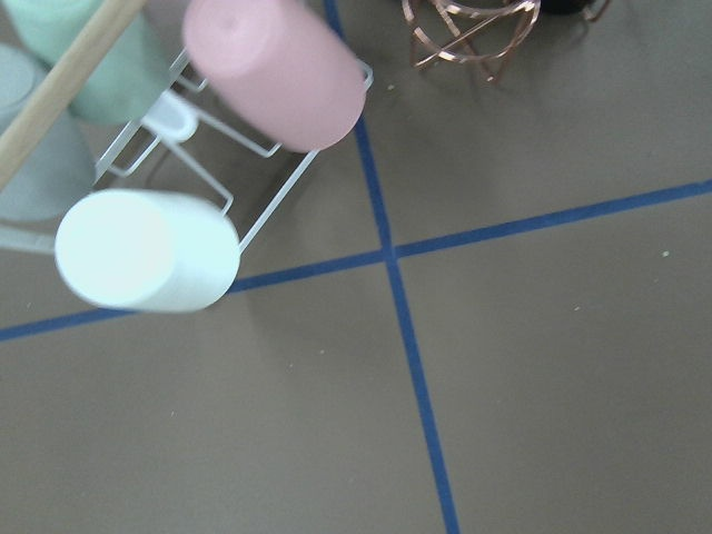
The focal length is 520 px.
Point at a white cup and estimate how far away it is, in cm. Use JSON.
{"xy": [145, 250], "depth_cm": 24.0}
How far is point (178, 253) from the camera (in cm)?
24.7
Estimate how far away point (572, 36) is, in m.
0.39
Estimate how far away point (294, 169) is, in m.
0.40
